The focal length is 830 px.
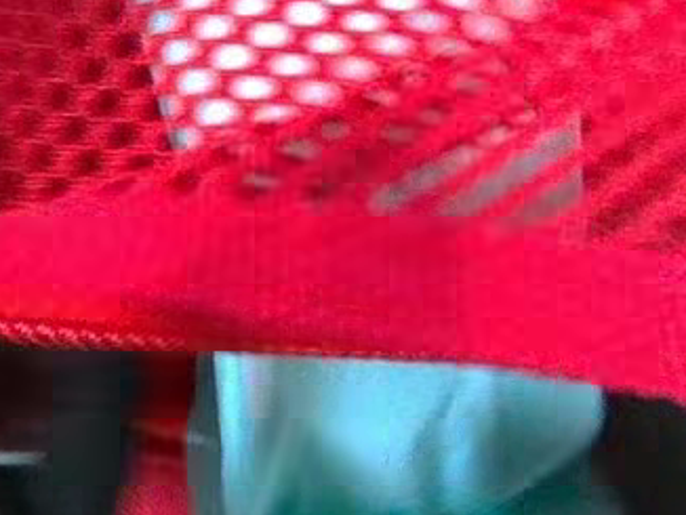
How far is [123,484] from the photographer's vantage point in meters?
0.071

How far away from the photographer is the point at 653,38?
8.7 cm

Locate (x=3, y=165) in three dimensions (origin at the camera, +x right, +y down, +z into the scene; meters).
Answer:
(-0.040, -0.011, 0.092)

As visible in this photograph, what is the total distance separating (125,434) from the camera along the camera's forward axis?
0.072 meters

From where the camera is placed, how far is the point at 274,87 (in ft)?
0.281

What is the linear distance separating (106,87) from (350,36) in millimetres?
29

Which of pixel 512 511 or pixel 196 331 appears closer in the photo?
pixel 196 331

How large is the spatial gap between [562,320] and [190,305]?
2.6cm

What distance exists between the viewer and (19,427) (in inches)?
2.38

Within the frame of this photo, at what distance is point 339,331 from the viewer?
2.27 inches

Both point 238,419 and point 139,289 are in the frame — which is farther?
point 238,419

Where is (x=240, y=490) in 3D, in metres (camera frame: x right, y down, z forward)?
(-0.011, 0.024, 0.088)

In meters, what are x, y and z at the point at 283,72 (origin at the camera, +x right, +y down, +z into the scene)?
(-0.006, -0.020, 0.086)

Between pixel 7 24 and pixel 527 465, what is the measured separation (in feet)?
0.257

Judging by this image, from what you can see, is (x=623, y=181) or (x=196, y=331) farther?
(x=623, y=181)

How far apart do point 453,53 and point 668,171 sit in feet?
0.077

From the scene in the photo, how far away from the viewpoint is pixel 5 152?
92 millimetres

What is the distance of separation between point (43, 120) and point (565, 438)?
66mm

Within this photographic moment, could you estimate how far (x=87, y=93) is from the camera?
92 millimetres

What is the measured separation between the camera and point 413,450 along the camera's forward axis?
86 millimetres

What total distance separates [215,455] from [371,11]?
0.050 metres
